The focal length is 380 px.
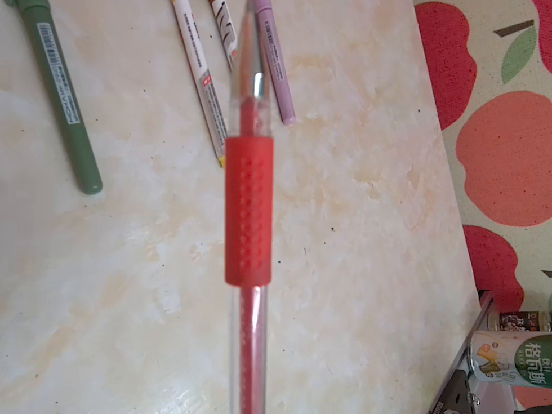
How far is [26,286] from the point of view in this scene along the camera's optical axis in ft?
0.503

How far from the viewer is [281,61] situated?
0.306m

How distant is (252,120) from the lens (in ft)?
0.252

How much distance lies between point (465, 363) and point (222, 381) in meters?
0.434

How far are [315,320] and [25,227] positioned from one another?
0.213 meters

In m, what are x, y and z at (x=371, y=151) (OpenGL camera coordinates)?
(0.098, 0.052, -0.416)

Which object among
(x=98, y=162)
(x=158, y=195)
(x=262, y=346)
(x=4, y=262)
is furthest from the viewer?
(x=158, y=195)

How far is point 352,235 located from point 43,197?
0.867 feet

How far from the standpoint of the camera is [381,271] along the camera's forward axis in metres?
0.393

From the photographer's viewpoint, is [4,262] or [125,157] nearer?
[4,262]

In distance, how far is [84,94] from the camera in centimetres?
19.1

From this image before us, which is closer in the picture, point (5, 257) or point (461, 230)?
point (5, 257)

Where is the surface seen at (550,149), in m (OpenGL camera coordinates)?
(0.383, 0.072, -0.580)

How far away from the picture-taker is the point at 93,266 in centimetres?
17.7

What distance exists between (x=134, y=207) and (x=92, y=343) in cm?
6.9

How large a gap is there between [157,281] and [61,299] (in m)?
0.051

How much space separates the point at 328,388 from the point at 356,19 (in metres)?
0.356

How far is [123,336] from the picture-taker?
18.1cm

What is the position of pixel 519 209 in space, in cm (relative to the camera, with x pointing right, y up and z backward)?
(36.8, -0.7, -61.5)

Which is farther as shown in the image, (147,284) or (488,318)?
(488,318)

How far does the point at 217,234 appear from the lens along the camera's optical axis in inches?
9.39

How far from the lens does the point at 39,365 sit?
0.494 feet

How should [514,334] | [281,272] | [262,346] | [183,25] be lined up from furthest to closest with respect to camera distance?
[514,334]
[281,272]
[183,25]
[262,346]
